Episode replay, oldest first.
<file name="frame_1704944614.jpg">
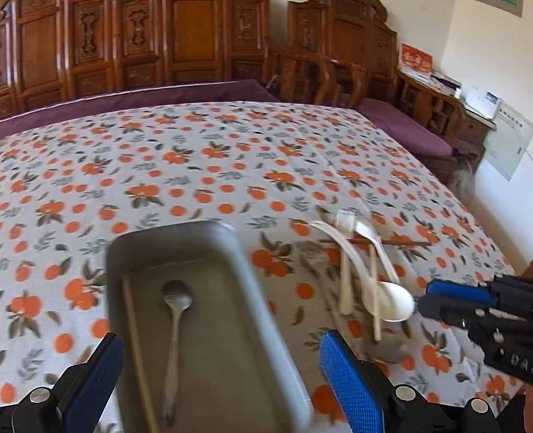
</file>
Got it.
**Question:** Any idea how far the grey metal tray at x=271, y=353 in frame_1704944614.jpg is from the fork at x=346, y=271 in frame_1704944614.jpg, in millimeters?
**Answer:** 139mm.

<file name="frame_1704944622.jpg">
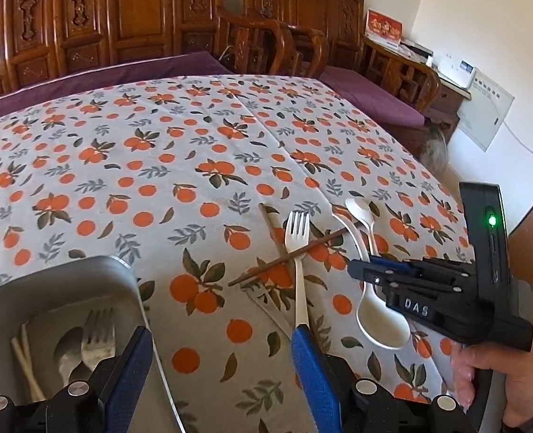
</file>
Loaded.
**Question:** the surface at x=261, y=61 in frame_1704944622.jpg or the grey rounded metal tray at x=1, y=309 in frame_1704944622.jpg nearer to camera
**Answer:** The grey rounded metal tray at x=1, y=309 in frame_1704944622.jpg.

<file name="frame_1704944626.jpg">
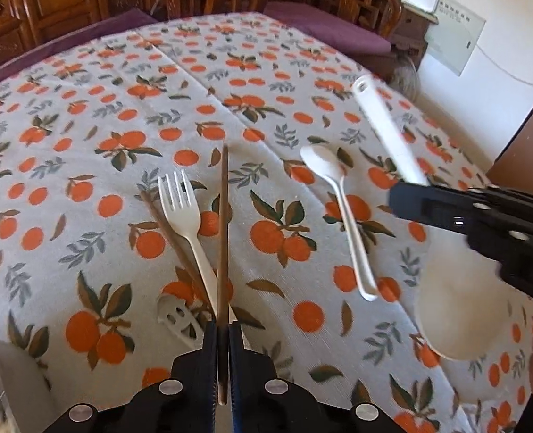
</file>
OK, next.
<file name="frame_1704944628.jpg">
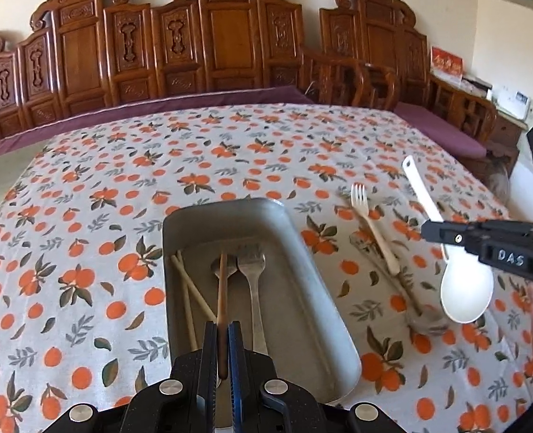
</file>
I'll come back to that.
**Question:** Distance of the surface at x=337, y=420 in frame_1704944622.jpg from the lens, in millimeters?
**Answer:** 66mm.

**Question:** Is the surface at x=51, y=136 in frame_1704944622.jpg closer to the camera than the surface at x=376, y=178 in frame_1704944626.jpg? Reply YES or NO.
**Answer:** NO.

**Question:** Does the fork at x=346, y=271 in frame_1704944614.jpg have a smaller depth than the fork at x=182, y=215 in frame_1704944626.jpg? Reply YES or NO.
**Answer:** NO.

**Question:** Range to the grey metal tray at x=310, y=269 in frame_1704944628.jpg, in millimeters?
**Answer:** 238mm.

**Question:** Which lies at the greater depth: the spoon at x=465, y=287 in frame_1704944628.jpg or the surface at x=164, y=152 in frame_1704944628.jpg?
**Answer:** The surface at x=164, y=152 in frame_1704944628.jpg.

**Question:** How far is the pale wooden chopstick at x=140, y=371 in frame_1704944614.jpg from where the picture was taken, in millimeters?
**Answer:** 196mm.

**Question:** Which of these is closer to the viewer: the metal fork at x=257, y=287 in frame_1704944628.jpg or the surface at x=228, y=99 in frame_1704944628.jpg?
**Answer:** The metal fork at x=257, y=287 in frame_1704944628.jpg.

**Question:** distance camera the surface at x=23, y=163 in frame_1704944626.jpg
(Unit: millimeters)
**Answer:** 211mm.

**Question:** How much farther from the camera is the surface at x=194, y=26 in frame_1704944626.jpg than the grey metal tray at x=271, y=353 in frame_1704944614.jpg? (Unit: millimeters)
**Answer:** 245mm.

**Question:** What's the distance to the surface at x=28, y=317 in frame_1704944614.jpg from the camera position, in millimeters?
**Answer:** 204mm.

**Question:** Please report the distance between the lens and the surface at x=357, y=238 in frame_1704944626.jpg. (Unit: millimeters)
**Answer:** 211mm.

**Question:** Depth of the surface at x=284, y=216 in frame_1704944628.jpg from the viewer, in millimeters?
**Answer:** 290mm.

